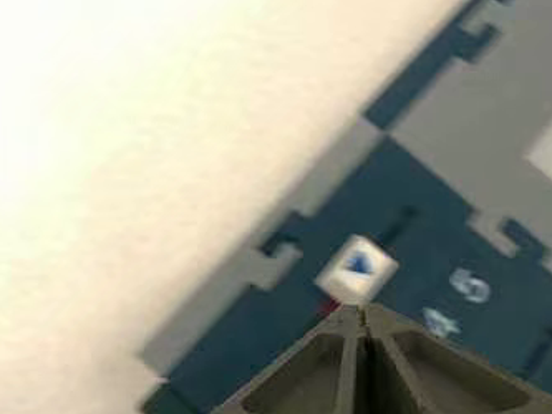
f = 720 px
the white slider cap at (357, 267) depth value = 0.201 m
the spot at pixel (367, 226) z distance from camera = 0.216 m
the spot at pixel (62, 391) observed depth = 0.279 m
camera-nearest of the spot at pixel (156, 9) and the spot at pixel (201, 330) = the spot at pixel (201, 330)
the spot at pixel (300, 85)/the spot at pixel (261, 343) closer to camera = the spot at pixel (261, 343)
viewer distance to the spot at pixel (468, 168) = 0.222 m
